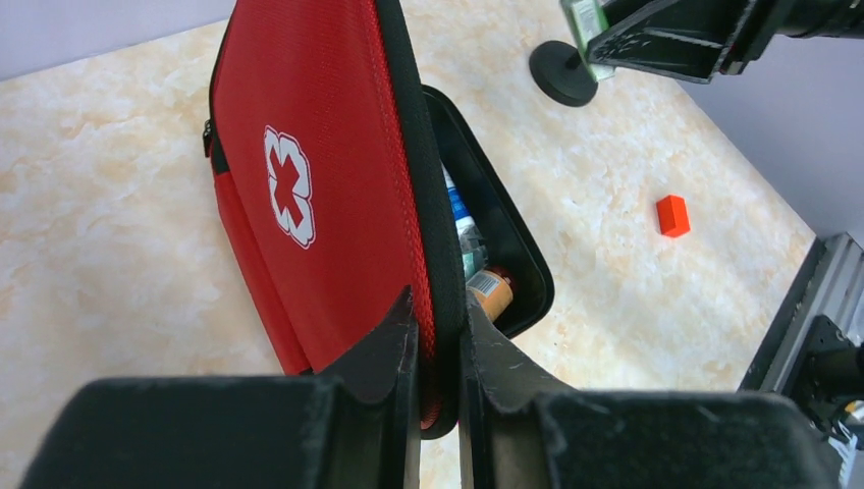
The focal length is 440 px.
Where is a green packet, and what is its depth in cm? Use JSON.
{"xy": [583, 24], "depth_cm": 28.5}
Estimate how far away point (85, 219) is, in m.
0.356
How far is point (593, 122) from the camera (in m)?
0.630
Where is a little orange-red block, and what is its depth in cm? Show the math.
Pixel: (670, 204)
Edges: (668, 196), (677, 237)
Size in pixels = √((677 - 668)² + (237 - 196)²) = 42 px
Actual size ≈ 5.6 cm
Depth = focal length × actual size / size in pixels = 440 × 5.6 / 42 = 58.7 cm
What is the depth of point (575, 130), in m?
0.608
